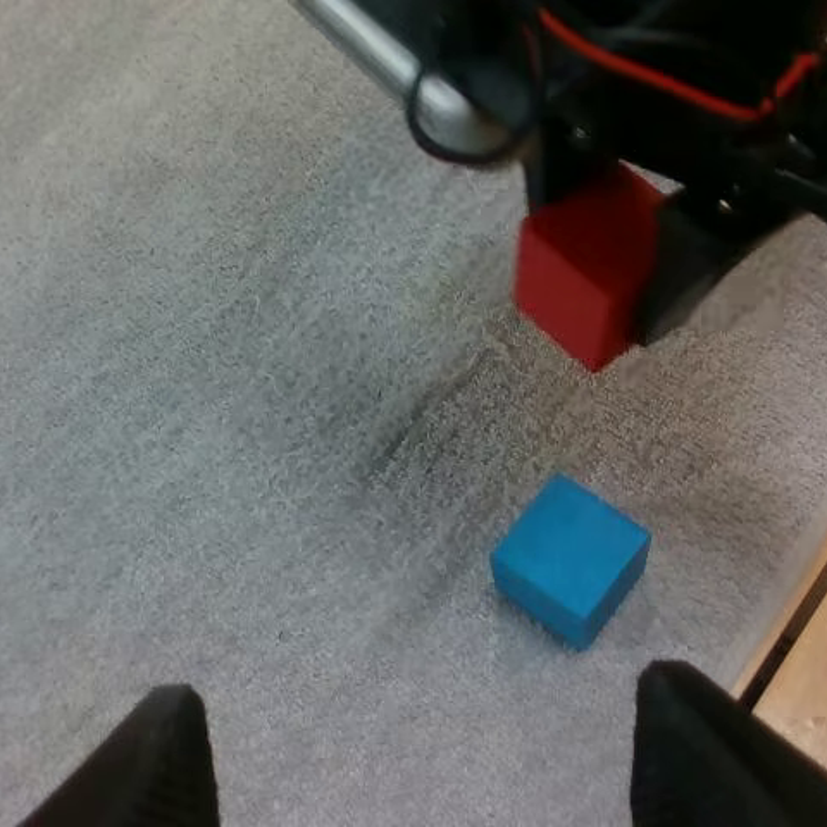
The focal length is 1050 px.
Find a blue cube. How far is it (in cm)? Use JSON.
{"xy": [571, 559], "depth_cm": 35.7}
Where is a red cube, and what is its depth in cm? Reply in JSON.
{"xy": [586, 266], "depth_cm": 30.4}
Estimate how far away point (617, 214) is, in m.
0.31
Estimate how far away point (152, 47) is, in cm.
57.4
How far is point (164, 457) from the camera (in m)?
0.46
